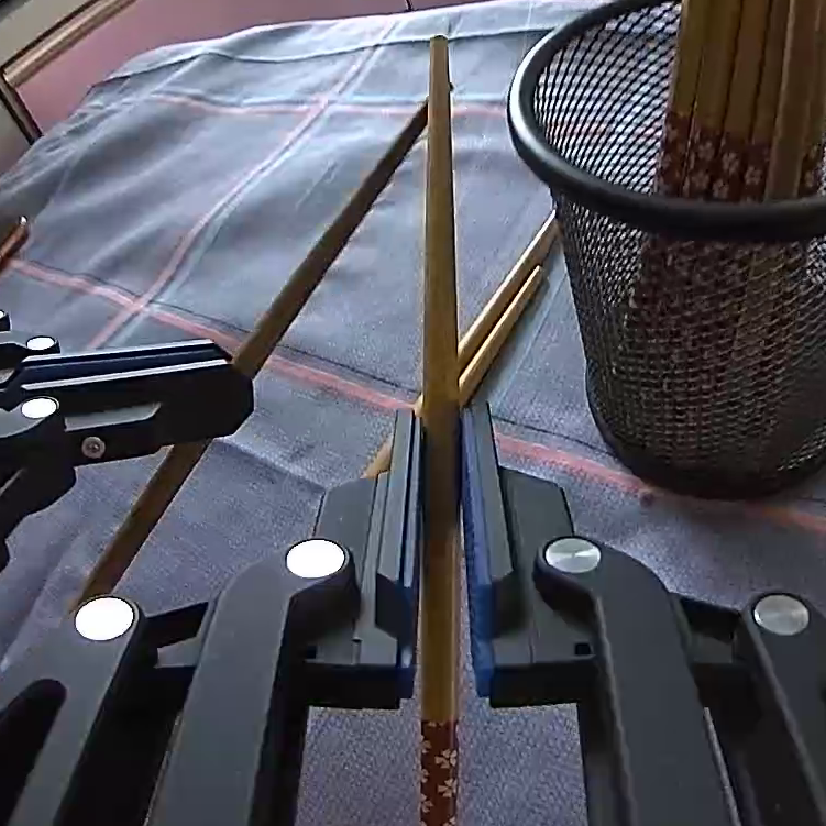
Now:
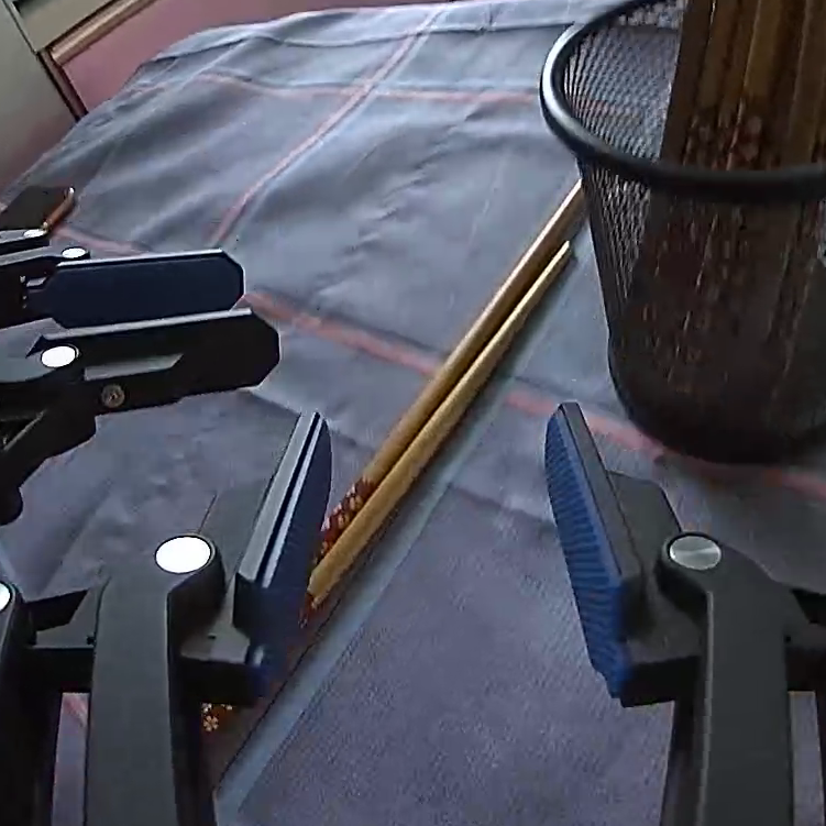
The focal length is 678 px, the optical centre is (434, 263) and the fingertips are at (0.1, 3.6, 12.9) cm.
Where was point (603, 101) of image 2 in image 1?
[570, 118]
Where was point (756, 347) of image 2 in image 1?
[746, 378]
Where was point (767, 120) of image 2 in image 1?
[750, 134]
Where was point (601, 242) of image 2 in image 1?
[576, 271]
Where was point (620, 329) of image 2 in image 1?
[601, 364]
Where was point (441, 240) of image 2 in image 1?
[405, 266]
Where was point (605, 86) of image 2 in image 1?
[574, 102]
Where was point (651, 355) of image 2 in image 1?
[635, 391]
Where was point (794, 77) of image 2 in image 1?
[778, 88]
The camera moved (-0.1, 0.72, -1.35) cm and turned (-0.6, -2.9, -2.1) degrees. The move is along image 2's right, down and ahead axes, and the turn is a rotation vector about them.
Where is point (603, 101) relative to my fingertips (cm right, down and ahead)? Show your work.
Match in image 1: (570, 118)
Lens distortion: too large to triangulate
Estimated depth ≈ 16.3 cm
Right of the camera ≈ 4.2 cm
Down from the camera ≈ -4.1 cm
Offset = (right, down, depth) − fingertips = (4.2, -4.1, 16.3) − (0.1, 3.6, 12.9) = (4.1, -7.7, 3.4) cm
If I closed now, would that point be between the fingertips? no
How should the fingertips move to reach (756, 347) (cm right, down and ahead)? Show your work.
Match in image 1: (746, 378)
Lens distortion: too large to triangulate
Estimated depth ≈ 13.6 cm
Right of the camera ≈ 7.1 cm
Down from the camera ≈ 1.8 cm
Offset = (right, down, depth) − fingertips = (7.1, 1.8, 13.6) − (0.1, 3.6, 12.9) = (7.0, -1.8, 0.7) cm
If I closed now, would that point be between the fingertips? no
